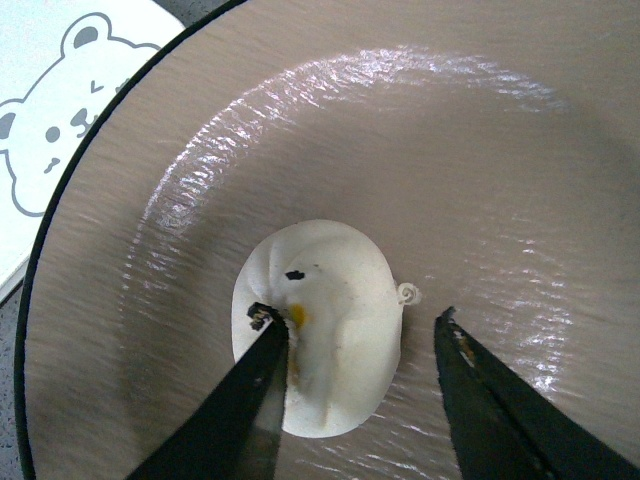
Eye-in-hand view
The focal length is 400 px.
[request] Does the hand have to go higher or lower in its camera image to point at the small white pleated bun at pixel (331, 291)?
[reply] up
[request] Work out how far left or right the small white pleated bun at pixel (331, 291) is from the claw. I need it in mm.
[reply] 6 left
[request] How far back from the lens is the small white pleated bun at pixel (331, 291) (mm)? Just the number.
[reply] 94
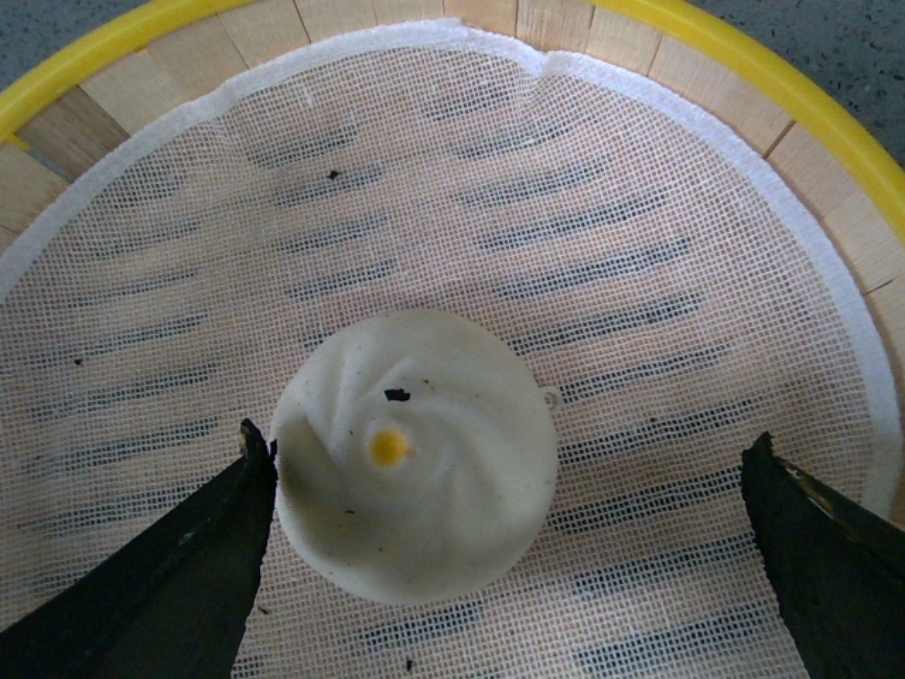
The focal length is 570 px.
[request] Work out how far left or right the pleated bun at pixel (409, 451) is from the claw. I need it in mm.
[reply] 16 left
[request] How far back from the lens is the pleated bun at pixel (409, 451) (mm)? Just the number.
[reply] 90
